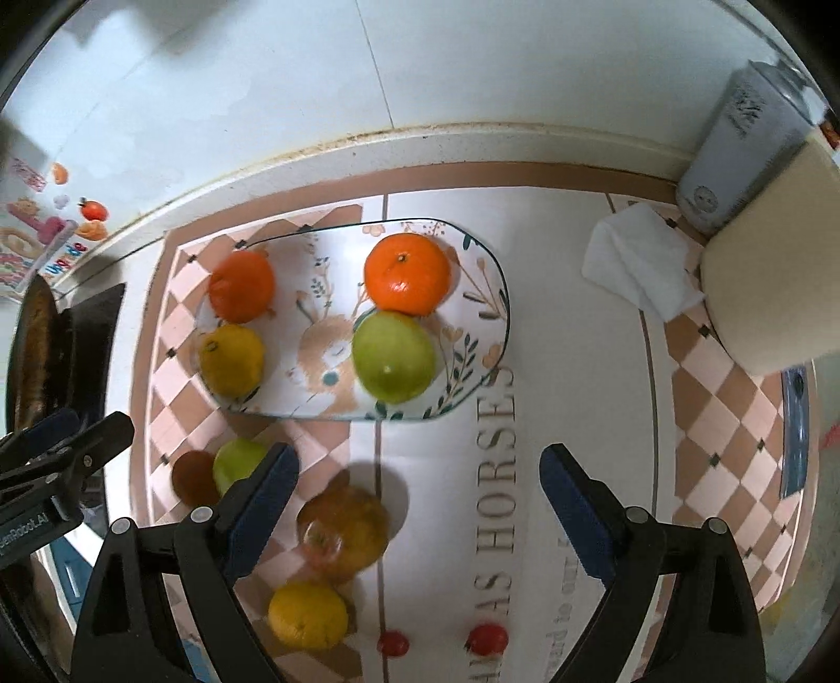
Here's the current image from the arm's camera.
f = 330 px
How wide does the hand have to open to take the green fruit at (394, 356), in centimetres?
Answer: 5.3 centimetres.
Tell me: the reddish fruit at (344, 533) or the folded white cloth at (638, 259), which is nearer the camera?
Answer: The reddish fruit.
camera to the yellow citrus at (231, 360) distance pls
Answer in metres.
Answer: 0.212 metres.
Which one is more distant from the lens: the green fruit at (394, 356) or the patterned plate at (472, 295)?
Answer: The patterned plate.
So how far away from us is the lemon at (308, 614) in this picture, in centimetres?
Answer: 16.6 centimetres.
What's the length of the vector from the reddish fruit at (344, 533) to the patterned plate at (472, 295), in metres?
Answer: 0.190 metres.
